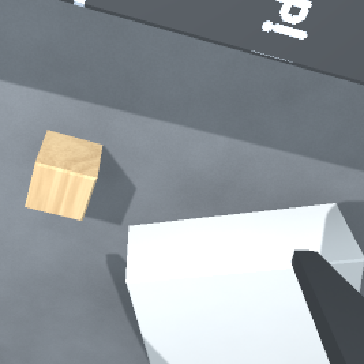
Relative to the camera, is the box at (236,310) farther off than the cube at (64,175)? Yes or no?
yes
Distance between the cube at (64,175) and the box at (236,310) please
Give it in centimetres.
9.5 centimetres
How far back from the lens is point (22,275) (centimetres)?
22.3 centimetres
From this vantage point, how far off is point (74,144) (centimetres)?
16.6 centimetres
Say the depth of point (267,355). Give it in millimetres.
216 millimetres
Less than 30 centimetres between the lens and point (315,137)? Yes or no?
yes
